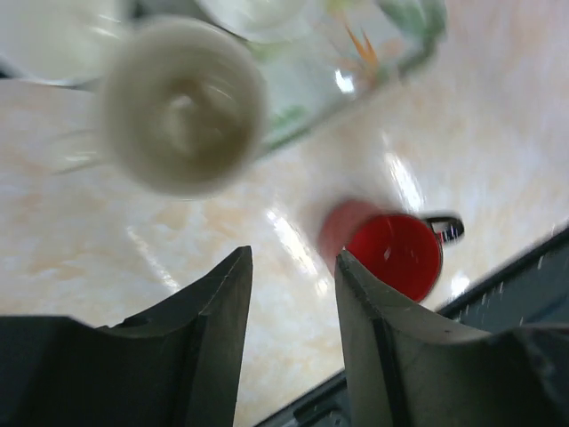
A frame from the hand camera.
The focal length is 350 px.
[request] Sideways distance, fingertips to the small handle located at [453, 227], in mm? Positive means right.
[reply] 137
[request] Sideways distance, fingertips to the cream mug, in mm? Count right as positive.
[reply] -81
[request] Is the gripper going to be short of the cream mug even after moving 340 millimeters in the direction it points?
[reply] No.
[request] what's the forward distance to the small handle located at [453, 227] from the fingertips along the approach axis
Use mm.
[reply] 99
